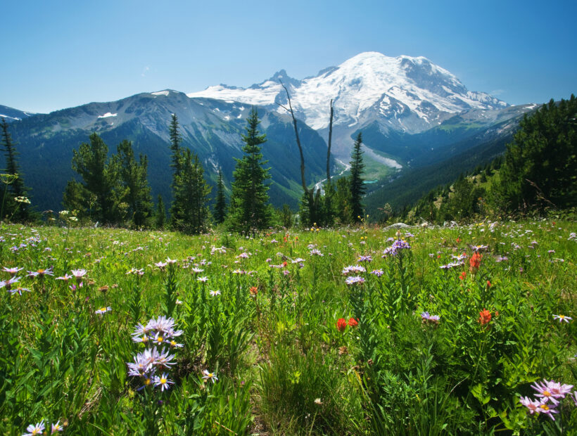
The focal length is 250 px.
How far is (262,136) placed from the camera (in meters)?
29.2

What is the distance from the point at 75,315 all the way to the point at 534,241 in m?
7.16

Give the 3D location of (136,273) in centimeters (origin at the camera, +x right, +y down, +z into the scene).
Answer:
(-181, 66, 302)

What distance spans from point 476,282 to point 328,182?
90.0 feet

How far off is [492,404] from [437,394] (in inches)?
19.9

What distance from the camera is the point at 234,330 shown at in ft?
7.84

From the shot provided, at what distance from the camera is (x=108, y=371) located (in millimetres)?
1845

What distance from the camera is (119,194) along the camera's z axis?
125ft

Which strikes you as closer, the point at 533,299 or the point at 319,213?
the point at 533,299

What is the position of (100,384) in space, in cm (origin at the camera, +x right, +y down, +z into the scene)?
(-138, 122, 187)

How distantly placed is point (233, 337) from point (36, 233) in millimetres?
8956

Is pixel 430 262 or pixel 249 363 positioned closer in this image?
pixel 249 363

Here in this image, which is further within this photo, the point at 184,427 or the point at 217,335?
the point at 217,335

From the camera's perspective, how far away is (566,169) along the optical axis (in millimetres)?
24234

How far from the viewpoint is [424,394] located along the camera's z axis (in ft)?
4.96

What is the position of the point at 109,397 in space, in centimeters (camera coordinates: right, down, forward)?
(-119, 120, 170)

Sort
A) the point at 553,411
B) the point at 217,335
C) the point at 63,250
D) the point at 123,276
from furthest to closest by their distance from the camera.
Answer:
the point at 63,250, the point at 123,276, the point at 217,335, the point at 553,411

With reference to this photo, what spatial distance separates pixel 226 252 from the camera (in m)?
6.25

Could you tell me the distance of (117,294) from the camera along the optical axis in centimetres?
315

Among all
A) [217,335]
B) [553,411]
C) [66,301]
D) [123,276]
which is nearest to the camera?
[553,411]

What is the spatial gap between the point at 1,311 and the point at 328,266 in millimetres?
3968

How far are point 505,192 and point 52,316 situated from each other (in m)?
35.2

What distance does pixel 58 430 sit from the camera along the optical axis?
1082 millimetres
